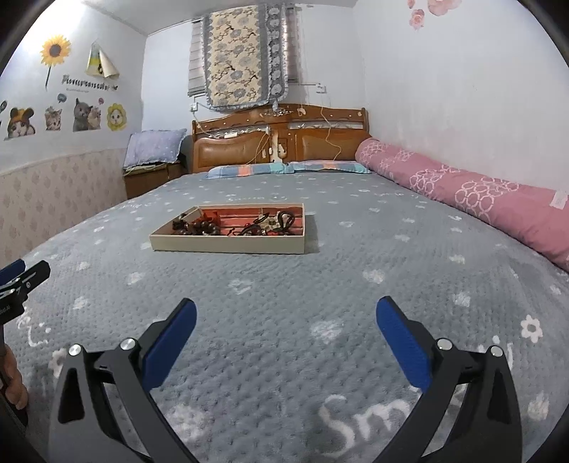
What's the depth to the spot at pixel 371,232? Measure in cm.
Approximately 46.5 centimetres.
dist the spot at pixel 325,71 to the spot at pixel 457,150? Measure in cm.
Best guess: 165.6 centimetres.
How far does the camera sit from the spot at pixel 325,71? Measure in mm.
1780 millimetres.
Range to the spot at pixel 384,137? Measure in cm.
Looks like 165.2 centimetres.
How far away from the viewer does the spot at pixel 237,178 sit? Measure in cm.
I'd say 150.1 centimetres.
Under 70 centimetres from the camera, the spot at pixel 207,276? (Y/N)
Y
